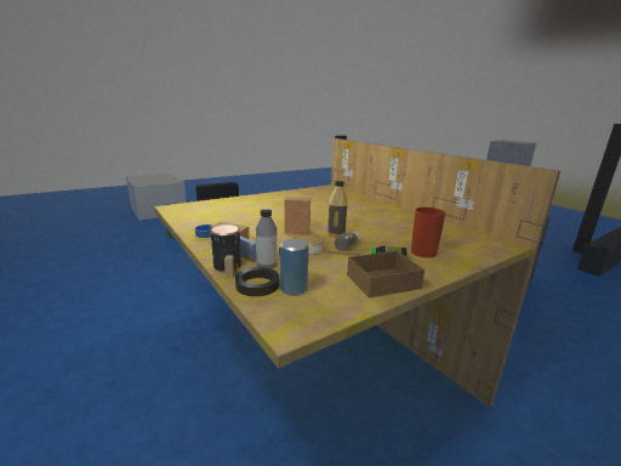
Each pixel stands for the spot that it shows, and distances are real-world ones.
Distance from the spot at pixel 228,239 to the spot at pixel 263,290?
6.8 inches.

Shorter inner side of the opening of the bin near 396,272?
4.5 inches.

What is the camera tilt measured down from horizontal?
21°.

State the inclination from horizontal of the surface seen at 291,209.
90°.

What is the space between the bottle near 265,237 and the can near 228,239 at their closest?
1.6 inches.

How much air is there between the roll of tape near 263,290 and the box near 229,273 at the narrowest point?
0.8 inches.

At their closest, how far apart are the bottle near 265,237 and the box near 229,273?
2.8 inches.

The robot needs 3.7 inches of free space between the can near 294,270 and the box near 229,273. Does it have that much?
Yes.

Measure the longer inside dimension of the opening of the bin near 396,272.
5.7 inches.

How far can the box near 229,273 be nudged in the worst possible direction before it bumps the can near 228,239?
0.4 inches.

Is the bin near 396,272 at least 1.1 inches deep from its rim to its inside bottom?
Yes.

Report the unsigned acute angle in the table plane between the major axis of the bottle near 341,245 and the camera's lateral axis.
52°.

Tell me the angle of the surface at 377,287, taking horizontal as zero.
90°.

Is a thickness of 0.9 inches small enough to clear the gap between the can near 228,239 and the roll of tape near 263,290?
Yes.

